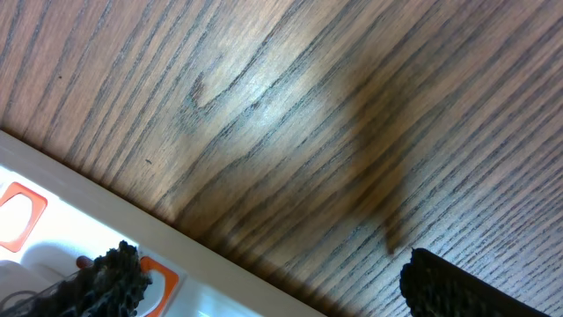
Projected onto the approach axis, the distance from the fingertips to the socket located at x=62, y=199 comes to 15 mm.
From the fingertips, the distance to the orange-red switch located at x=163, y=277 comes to 42 mm.
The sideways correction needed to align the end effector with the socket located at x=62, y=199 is 79 mm left.
